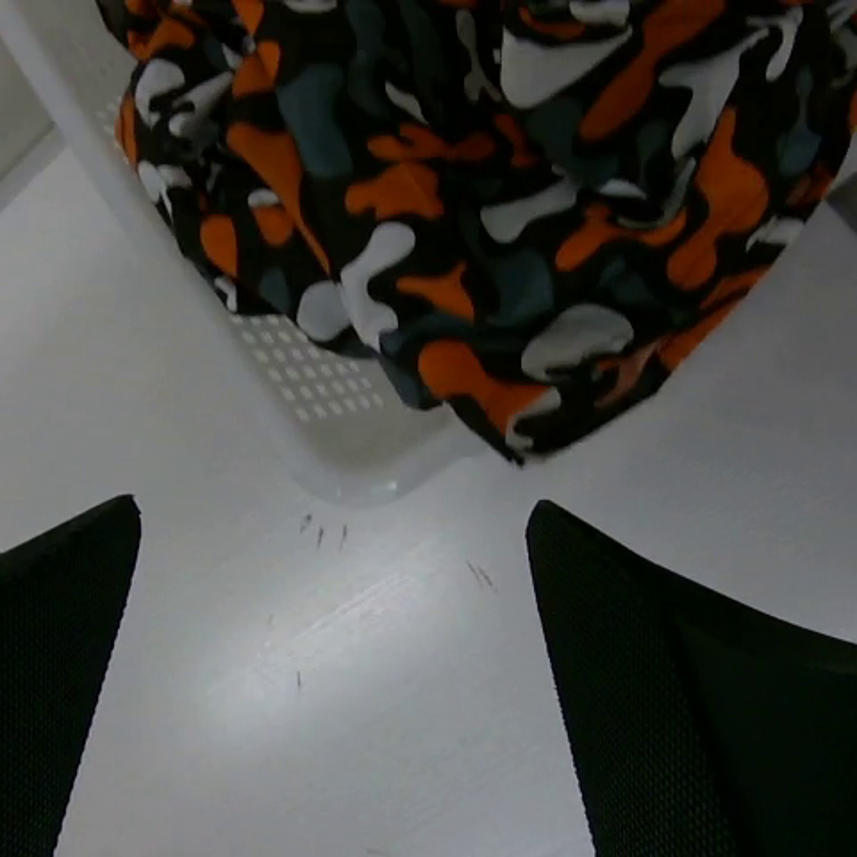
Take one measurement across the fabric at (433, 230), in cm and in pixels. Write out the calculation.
True size ≈ 20.5 cm
Opposite edges: (174, 230), (798, 230)
Size in the image = 798 − 174 = 624 px
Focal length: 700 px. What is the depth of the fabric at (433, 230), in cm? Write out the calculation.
Depth = focal length × true size ÷ size in the image = 700 × 20.5 ÷ 624 = 23.0 cm
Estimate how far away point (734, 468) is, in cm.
32.5
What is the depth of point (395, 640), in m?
0.370
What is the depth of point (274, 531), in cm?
39.3
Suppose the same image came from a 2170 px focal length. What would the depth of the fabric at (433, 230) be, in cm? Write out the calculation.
Depth = focal length × true size ÷ size in the image = 2170 × 20.5 ÷ 624 = 71.3 cm
